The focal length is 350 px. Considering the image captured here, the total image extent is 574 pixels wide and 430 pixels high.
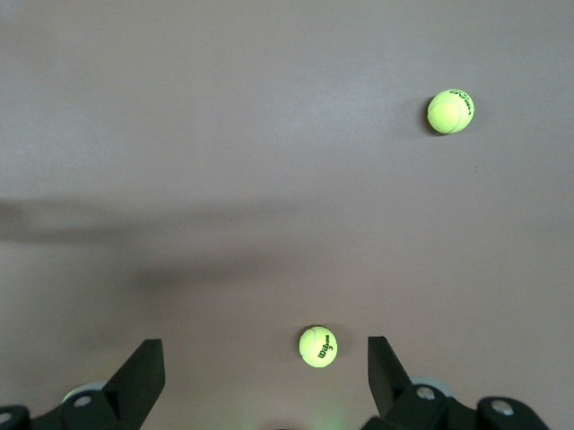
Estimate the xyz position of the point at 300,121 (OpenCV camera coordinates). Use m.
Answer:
(0.020, -0.159, 0.579)

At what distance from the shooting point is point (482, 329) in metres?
0.645

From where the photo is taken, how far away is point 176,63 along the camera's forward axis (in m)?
0.565

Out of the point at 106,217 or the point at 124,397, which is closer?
the point at 124,397

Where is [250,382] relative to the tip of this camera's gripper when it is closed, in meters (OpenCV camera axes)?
(-0.064, 0.265, 0.510)

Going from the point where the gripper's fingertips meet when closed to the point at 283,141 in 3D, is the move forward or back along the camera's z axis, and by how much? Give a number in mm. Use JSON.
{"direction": "forward", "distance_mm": 422}

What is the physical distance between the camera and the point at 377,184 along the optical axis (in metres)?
0.598

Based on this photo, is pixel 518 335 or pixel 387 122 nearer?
pixel 387 122

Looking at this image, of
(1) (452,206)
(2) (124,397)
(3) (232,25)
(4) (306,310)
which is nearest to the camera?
(2) (124,397)

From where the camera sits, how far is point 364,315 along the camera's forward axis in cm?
64.4

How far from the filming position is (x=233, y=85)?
0.570 metres

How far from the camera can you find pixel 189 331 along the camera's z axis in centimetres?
65.5

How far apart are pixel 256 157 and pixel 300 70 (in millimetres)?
159

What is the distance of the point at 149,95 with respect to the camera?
57.5cm

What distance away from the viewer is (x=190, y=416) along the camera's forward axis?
0.690 meters

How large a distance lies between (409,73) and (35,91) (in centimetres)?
62.2

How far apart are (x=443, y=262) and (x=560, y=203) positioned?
0.223 metres

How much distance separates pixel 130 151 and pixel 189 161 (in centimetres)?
10.3

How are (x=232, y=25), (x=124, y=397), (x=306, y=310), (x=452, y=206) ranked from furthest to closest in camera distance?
1. (x=306, y=310)
2. (x=452, y=206)
3. (x=232, y=25)
4. (x=124, y=397)

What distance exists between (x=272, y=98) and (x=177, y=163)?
19.6 centimetres

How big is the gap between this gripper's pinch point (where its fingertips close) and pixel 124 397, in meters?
0.065

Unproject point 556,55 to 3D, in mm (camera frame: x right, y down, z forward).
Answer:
(430, -260, 553)

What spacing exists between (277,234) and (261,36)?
12.94 inches

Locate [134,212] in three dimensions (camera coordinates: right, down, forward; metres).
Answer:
(-0.275, -0.007, 0.613)

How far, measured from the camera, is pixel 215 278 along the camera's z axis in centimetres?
63.4

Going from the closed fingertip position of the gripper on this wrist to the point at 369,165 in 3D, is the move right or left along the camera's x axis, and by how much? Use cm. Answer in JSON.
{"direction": "right", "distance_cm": 14.8}

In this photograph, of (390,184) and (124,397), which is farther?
(390,184)
